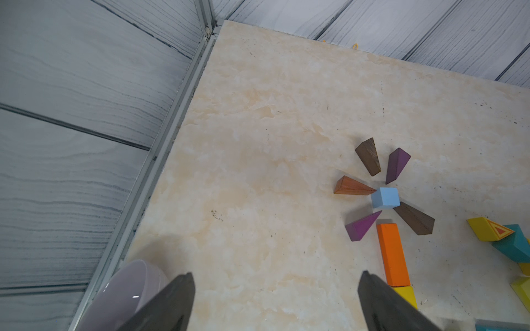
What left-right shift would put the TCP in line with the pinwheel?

right: 19.0 cm

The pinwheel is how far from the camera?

approx. 31.3 cm

